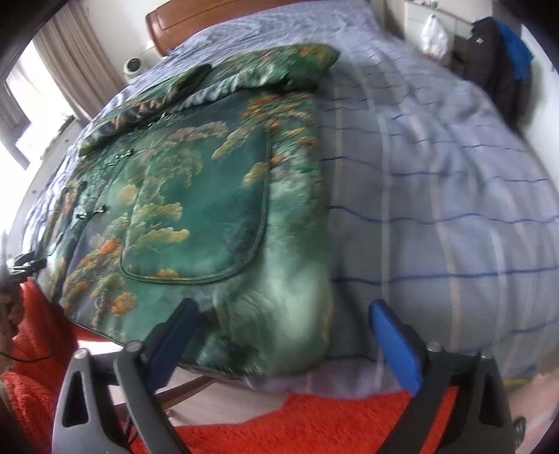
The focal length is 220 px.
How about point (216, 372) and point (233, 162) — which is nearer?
point (216, 372)

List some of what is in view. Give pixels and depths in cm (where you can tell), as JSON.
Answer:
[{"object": "blue striped bedsheet", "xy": [436, 174], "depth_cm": 16.3}, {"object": "wooden headboard", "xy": [168, 17]}]

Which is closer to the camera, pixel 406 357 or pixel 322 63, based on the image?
pixel 406 357

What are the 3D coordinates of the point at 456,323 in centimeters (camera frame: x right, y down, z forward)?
(11.2, 5.5, 9.8)

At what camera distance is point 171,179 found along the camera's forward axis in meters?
0.18

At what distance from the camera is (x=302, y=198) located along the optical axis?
0.14 metres

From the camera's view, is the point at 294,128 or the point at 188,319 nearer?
the point at 188,319

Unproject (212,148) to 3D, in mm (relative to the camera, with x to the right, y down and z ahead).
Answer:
(-67, -86, 182)

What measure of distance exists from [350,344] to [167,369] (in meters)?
0.11

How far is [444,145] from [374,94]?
5.57 inches

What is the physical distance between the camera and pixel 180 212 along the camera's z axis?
157mm

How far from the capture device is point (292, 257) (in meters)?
0.12

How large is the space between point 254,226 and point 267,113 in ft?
0.47

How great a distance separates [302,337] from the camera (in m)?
0.10

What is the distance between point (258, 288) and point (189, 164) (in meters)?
0.14

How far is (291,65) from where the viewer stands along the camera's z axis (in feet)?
0.69

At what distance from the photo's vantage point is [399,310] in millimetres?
119

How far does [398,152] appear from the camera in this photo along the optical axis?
185 mm
